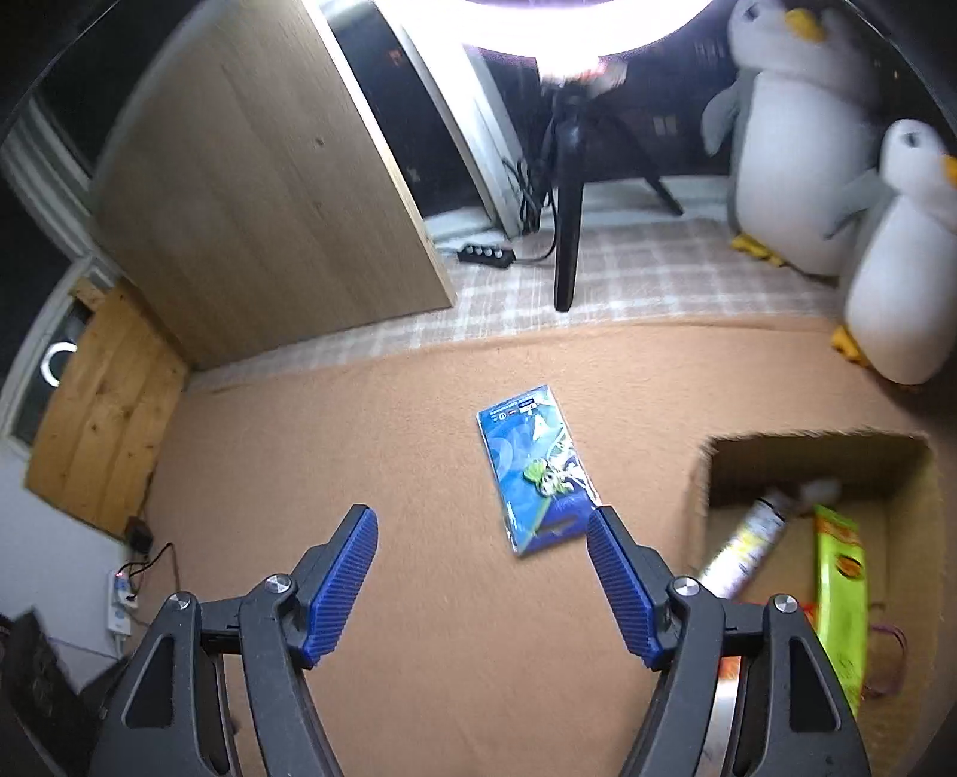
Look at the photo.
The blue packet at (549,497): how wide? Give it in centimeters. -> About 5.6 cm.
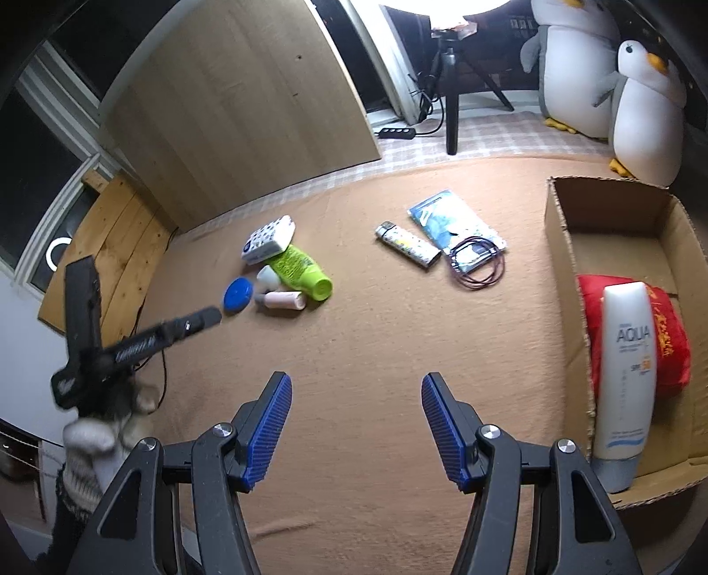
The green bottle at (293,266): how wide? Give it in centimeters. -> About 4.3 cm.
